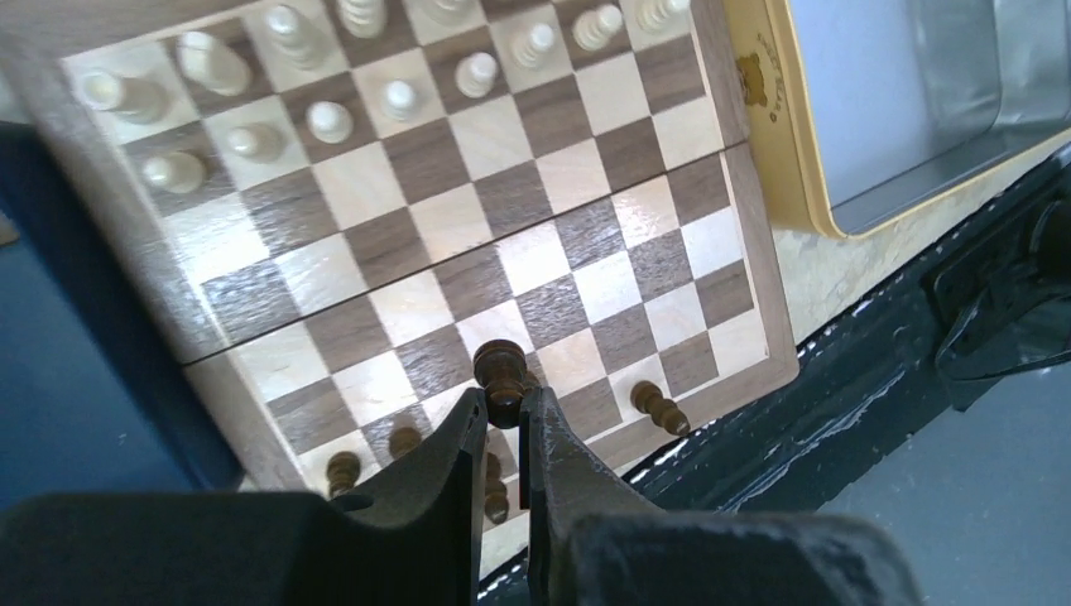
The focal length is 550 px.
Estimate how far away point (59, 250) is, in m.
0.189
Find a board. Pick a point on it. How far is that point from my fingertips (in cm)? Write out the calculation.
Where the fingertips would meet: pixel (515, 400), depth ≈ 14.8 cm
Board: pixel (537, 217), depth ≈ 25.5 cm
Forward = object depth - fingertip depth = 25.5 - 14.8 = 10.7 cm
Right of the fingertips ≈ 0.5 cm
Down from the fingertips ≈ -6.7 cm
Straight-line distance = sqrt(forward^2 + right^2 + down^2) = sqrt(10.7^2 + 0.5^2 + (-6.7)^2) = 12.6 cm
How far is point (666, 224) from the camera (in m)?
0.274
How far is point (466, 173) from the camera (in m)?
0.243
